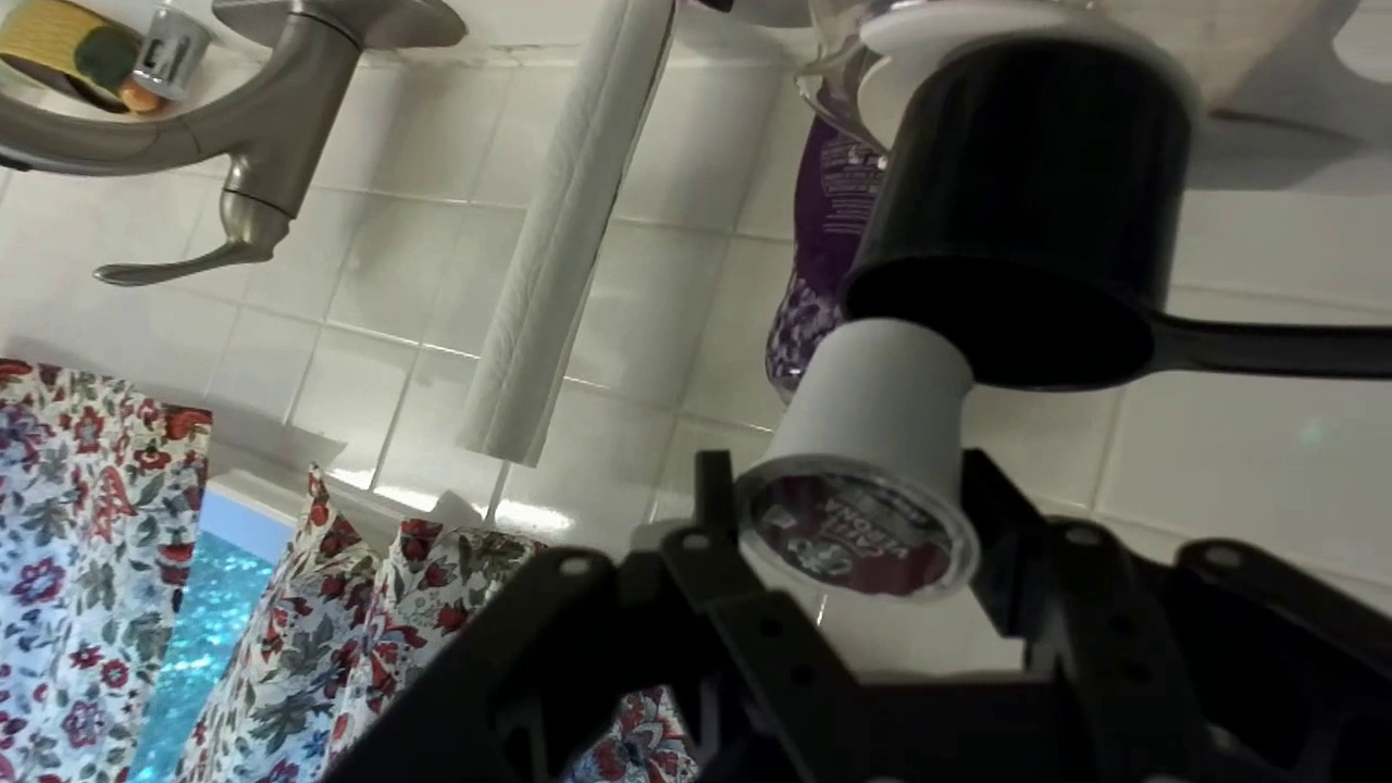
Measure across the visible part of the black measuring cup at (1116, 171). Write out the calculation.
True size ≈ 7.7 cm
Endpoints: (1116, 51), (1116, 384)
Size in the image = 384 − 51 = 333 px
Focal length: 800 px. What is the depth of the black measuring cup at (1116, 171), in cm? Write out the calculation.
Depth = focal length × true size / size in the image = 800 × 7.7 / 333 = 18.5 cm
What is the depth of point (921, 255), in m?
0.18
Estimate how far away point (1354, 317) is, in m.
0.33
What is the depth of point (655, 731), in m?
0.36
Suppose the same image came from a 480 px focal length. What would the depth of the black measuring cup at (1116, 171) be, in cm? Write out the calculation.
Depth = focal length × true size / size in the image = 480 × 7.7 / 333 = 11.1 cm
